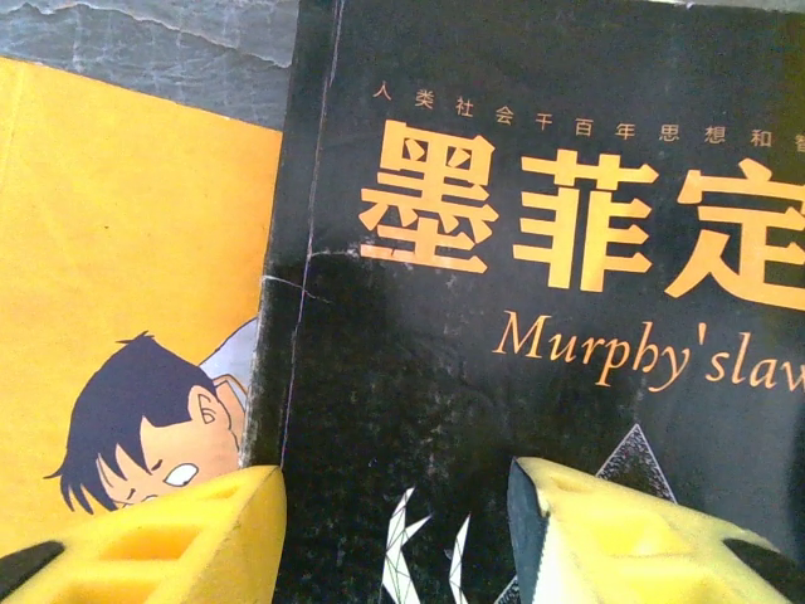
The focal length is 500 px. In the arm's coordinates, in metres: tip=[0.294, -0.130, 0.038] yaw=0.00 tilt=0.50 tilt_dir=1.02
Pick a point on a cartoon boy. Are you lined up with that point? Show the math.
Cartoon boy: at (157, 418)
Where the gripper would land: (395, 475)
Error right in the image ≈ -0.046 m
Error up in the image ≈ 0.012 m
Image right, in the arm's axes = (cos(yaw), sin(yaw)) = (cos(0.00), sin(0.00)) = (1.000, 0.000)
Image up, in the arm's axes = (-sin(yaw), cos(yaw)) = (0.000, 1.000)
Move = error right × image right + error up × image up = -0.046 × (1.000, 0.000) + 0.012 × (0.000, 1.000) = (-0.046, 0.012) m
New position = tip + move = (0.294, -0.130) + (-0.046, 0.012) = (0.248, -0.118) m
Length of the move = √((-0.046)² + 0.012²) = 0.048 m
Lined up (within 0.02 m)? 0.048 ≥ 0.02, so no
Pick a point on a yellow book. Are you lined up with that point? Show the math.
Yellow book: at (135, 195)
Where the gripper would land: (395, 475)
Error right in the image ≈ -0.049 m
Error up in the image ≈ 0.057 m
Image right, in the arm's axes = (cos(yaw), sin(yaw)) = (cos(0.00), sin(0.00)) = (1.000, 0.000)
Image up, in the arm's axes = (-sin(yaw), cos(yaw)) = (0.000, 1.000)
Move = error right × image right + error up × image up = -0.049 × (1.000, 0.000) + 0.057 × (0.000, 1.000) = (-0.049, 0.057) m
New position = tip + move = (0.294, -0.130) + (-0.049, 0.057) = (0.245, -0.073) m
Length of the move = √((-0.049)² + 0.057²) = 0.075 m
Lined up (within 0.02 m)? 0.075 ≥ 0.02, so no
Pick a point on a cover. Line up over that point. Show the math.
Cover: at (537, 254)
Where the gripper would land: (395, 475)
Error right in the image ≈ 0.033 m
Error up in the image ≈ 0.044 m
Image right, in the arm's axes = (cos(yaw), sin(yaw)) = (cos(0.00), sin(0.00)) = (1.000, 0.000)
Image up, in the arm's axes = (-sin(yaw), cos(yaw)) = (0.000, 1.000)
Move = error right × image right + error up × image up = 0.033 × (1.000, 0.000) + 0.044 × (0.000, 1.000) = (0.033, 0.044) m
New position = tip + move = (0.294, -0.130) + (0.033, 0.044) = (0.327, -0.086) m
Length of the move = √(0.033² + 0.044²) = 0.055 m
Lined up to begin with (within 0.02 m)? 0.055 ≥ 0.02, so no
